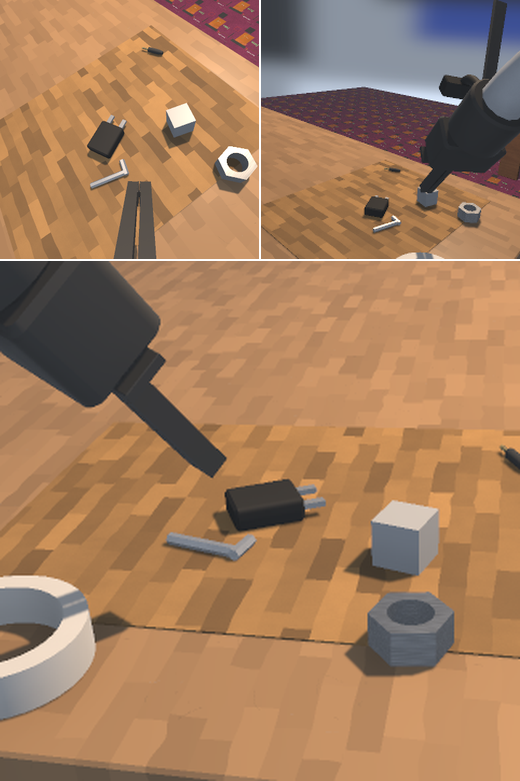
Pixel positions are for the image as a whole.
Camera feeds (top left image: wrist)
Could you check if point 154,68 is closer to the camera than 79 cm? Yep
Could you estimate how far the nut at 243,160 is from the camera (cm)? Approximately 21.9 cm
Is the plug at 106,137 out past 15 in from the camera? Nope
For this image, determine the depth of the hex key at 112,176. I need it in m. Approximately 0.247 m
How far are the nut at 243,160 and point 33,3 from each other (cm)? Approximately 61.5 cm
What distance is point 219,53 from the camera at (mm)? Approximately 319 mm
